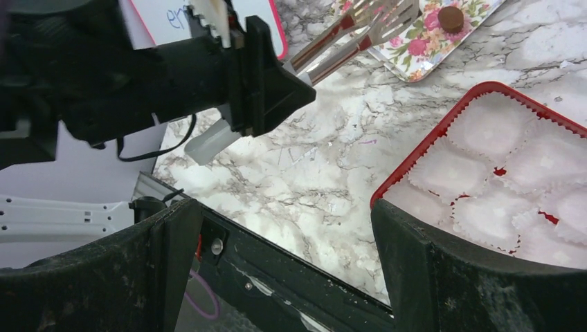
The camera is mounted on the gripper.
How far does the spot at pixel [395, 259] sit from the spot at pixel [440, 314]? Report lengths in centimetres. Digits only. 3.5
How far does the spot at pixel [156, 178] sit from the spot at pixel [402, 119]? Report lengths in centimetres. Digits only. 59.8
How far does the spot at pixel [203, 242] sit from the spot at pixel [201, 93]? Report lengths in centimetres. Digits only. 42.1
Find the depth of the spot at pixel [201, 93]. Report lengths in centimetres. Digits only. 22.5
